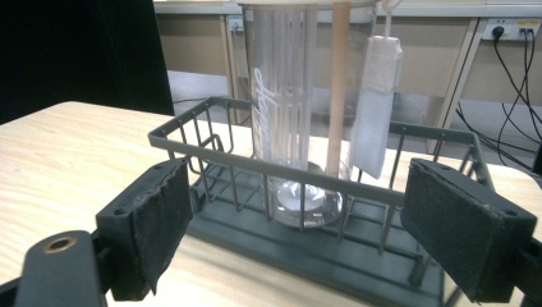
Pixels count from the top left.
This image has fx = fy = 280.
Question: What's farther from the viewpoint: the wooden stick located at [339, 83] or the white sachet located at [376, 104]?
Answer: The white sachet.

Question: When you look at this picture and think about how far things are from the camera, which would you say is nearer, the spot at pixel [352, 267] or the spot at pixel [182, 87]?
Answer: The spot at pixel [352, 267].

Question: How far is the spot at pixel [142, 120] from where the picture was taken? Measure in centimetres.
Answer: 48.6 centimetres.

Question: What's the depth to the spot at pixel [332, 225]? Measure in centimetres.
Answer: 23.4 centimetres.

